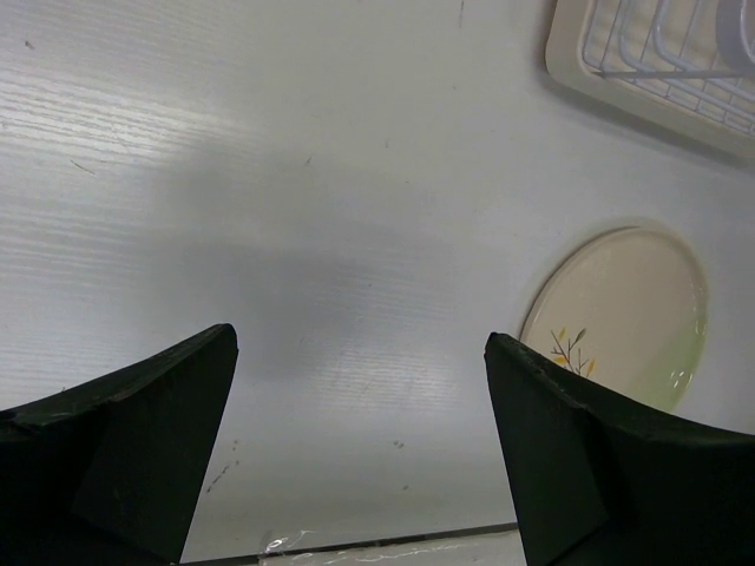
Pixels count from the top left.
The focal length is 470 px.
**Question:** Where is the plate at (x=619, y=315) left-right relative to the gripper fingers, and how far in meters?
**Answer:** right by 0.211

**Question:** how far is the dish rack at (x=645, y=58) away from the gripper tips
Use meters. Just the number.
**Answer:** 0.278

**Question:** If the gripper moves 0.3 m in the direction it points, is it still short of the plate, or not?
**Answer:** no

